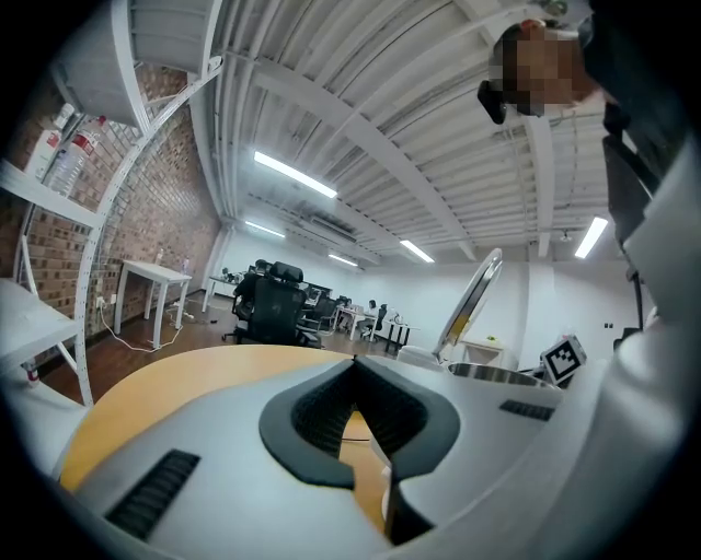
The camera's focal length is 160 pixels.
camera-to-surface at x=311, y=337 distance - 1.35m.
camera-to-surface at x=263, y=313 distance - 1.39m.
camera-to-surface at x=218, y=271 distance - 3.99m.
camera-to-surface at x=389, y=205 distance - 2.91m.
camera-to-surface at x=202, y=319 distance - 2.20m.
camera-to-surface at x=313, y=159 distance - 2.15m.
